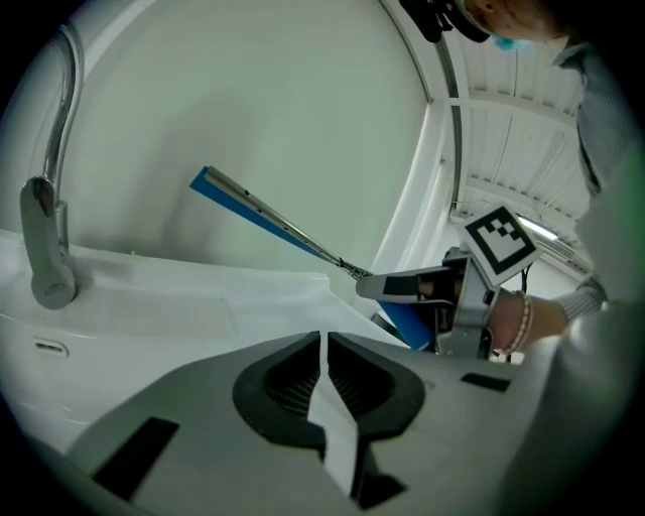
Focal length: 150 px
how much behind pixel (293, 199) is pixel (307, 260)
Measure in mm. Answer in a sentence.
The offset in depth of pixel (307, 260) relative to pixel (293, 199) is 167mm.
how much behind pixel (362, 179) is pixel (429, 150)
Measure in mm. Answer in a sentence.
The offset in depth of pixel (429, 150) relative to pixel (362, 179) is 245mm.
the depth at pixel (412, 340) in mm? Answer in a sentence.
The image puts pixel (412, 340) at a depth of 149mm.
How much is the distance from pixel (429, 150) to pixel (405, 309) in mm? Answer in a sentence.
The real-world distance between pixel (429, 150) and pixel (405, 309) is approximately 1447mm.
